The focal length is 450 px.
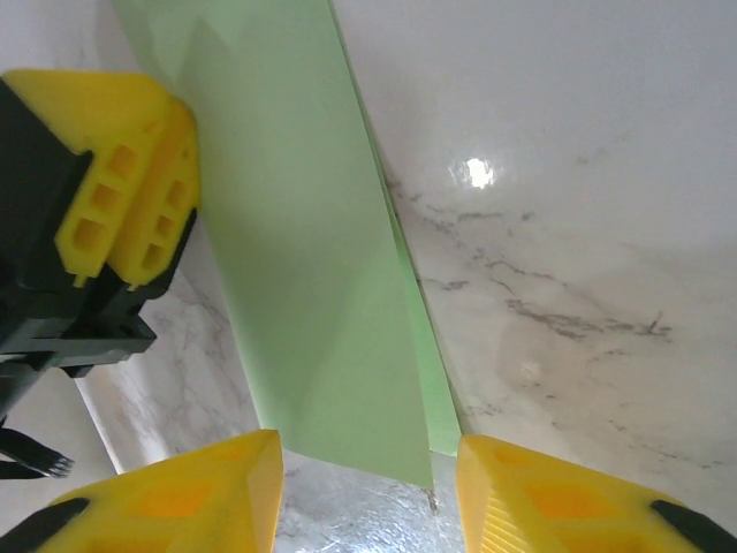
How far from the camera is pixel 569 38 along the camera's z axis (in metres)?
0.071

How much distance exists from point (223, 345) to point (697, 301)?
18.1 cm

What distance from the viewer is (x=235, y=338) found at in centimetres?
19.5

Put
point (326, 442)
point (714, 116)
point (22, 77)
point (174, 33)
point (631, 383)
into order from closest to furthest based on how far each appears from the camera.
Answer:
point (714, 116)
point (631, 383)
point (22, 77)
point (174, 33)
point (326, 442)

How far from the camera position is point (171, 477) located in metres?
0.071

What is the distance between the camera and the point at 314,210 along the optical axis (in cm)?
12.9

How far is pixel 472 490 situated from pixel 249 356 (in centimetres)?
13.1

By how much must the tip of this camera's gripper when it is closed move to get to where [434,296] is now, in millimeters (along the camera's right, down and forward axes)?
(15, -32, 16)

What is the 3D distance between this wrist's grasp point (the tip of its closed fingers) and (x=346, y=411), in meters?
0.062

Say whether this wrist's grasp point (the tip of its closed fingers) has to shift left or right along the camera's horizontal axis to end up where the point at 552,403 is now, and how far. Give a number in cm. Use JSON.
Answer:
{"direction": "right", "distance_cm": 3.9}

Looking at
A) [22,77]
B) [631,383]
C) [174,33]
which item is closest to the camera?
[631,383]

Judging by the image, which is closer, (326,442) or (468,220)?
(468,220)

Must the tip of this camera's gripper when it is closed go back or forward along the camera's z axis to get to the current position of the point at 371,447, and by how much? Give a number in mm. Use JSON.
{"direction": "forward", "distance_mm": 58}

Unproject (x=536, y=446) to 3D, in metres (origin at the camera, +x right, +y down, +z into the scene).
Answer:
(0.039, 0.038, 0.104)

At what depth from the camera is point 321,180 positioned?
12.2 centimetres

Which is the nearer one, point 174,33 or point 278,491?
point 278,491

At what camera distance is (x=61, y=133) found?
0.381ft

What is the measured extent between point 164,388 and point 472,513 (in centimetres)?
27.0

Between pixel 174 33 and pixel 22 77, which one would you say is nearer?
pixel 22 77

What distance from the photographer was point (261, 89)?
0.126 meters

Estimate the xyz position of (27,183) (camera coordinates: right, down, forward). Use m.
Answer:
(-0.088, -0.025, 0.115)

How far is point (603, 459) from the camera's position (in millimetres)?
93

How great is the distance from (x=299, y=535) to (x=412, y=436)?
0.424 ft

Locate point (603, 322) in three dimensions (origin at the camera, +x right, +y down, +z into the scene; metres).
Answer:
(0.043, 0.008, 0.083)

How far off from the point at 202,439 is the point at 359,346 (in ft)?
0.633

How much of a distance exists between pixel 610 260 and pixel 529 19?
43 mm

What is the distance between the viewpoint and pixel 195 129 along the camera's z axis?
15.7cm
